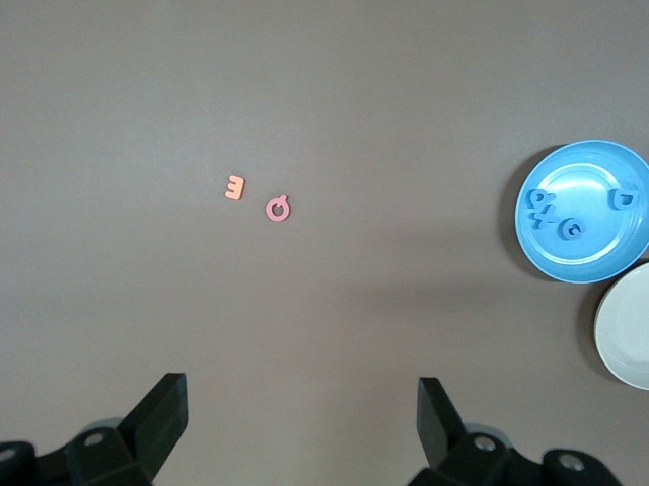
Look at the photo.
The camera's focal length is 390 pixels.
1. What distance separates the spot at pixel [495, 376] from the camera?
600 mm
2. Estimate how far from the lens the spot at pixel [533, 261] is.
545 mm
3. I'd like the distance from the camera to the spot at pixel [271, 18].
533 mm
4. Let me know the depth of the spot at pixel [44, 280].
589 mm
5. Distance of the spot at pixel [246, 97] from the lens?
548 mm
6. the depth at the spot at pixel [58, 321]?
598 mm
